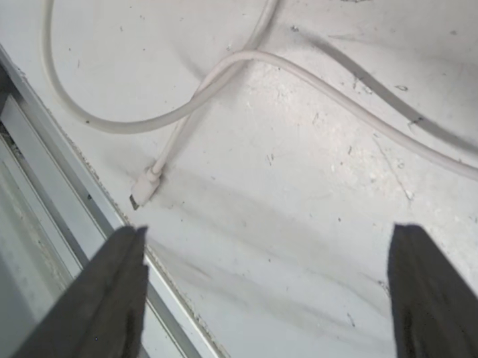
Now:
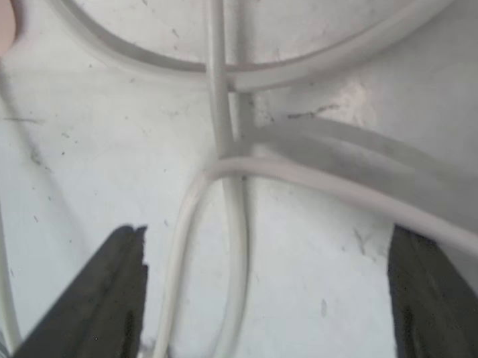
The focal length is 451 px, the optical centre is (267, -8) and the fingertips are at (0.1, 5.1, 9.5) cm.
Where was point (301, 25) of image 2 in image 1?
out of view
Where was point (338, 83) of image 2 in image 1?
out of view
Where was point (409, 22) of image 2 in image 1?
out of view
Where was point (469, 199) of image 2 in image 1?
[425, 67]
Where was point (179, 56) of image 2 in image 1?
out of view
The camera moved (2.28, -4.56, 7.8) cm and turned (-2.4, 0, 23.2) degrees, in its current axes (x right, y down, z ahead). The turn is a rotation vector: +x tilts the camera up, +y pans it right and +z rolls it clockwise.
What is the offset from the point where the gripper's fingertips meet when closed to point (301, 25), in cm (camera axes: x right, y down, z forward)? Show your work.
Same point in image 1: out of view, so can't triangulate
Estimated depth ~ 10.4 cm
Right of the camera = (x - centre x) * depth / focal length = (301 - 267) * 10.4 / 451 = 0.8 cm
Down from the camera = (y - centre y) * depth / focal length = (25 - (-8)) * 10.4 / 451 = 0.8 cm
Offset = (right, down, depth) - fingertips = (0.8, 0.8, 10.4) - (0.1, 5.1, 9.5) = (0.7, -4.3, 0.9) cm
Between the fingers? no
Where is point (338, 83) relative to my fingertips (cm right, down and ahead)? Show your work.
Same point in image 1: out of view, so can't triangulate
Estimated depth ~ 10.2 cm
Right of the camera ~ 1.6 cm
Down from the camera ~ 1.9 cm
Offset = (right, down, depth) - fingertips = (1.6, 1.9, 10.2) - (0.1, 5.1, 9.5) = (1.5, -3.2, 0.7) cm
Between the fingers? no
